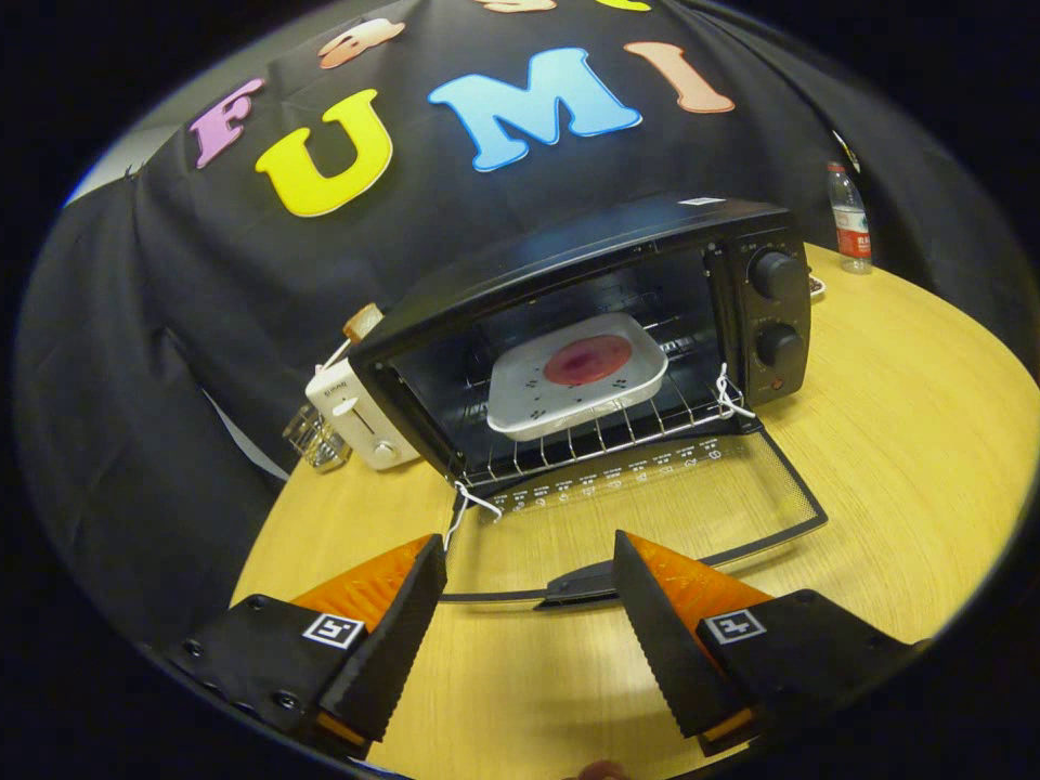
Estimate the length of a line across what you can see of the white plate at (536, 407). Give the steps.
Real size ≈ 15.7 cm
Opposite edges: (488, 405), (657, 345)
Size in the image = sqrt((657 - 488)^2 + (405 - 345)^2) = 179 px
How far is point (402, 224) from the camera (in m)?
0.598
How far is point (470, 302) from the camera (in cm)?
21.0
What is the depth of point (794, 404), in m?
0.252
